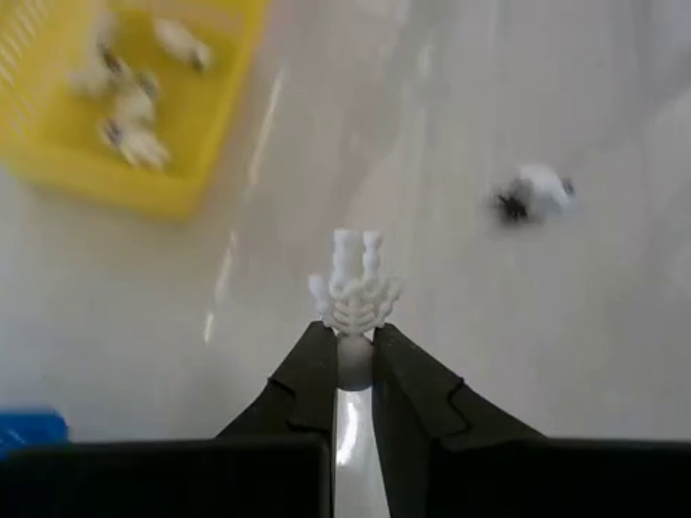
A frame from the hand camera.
Give me the range from the camera to pixel 425,256. Give it in centimetres. No need to be exact. Leave out the unit.
25

I want the one farther from the camera, pixel 49,426 or pixel 82,28.
pixel 82,28

In this picture, how far from the camera is pixel 542,153, in centimetres? No need to be exact. Leave out the unit.
30

What depth would a depth sensor at the camera report for pixel 56,390, in centimetres? No need to be exact. Leave out the unit.
19

How much distance separates the camera from pixel 557,298, in centimetres? No need to be exact. Leave out the unit.
26

What distance separates pixel 82,28 from pixel 56,390, in centimetres? No need to be exact. Leave out the unit.
19

